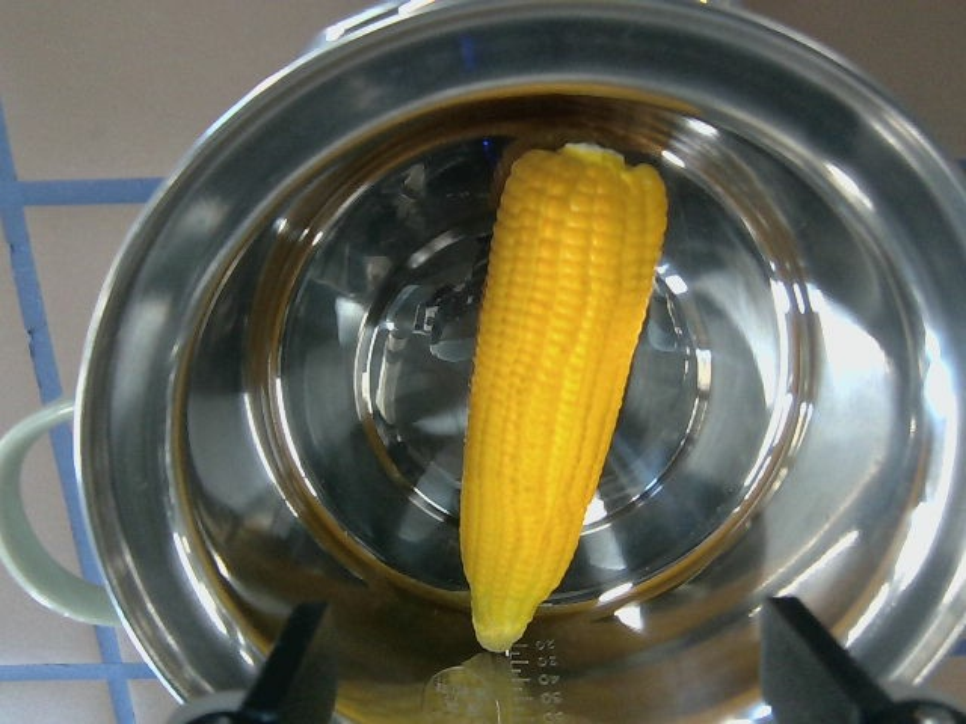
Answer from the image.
Relative to where the jaws point in the wrist view, the corn at x=581, y=217 is 94 millimeters up.
The separation between the fingertips and the pot at x=269, y=426 measures 120 millimeters.
The forward distance from the fingertips along the tool axis to the corn at x=581, y=217 is 40 millimeters.
Laterally, the corn at x=581, y=217 lies away from the gripper tips by 13 millimeters right.
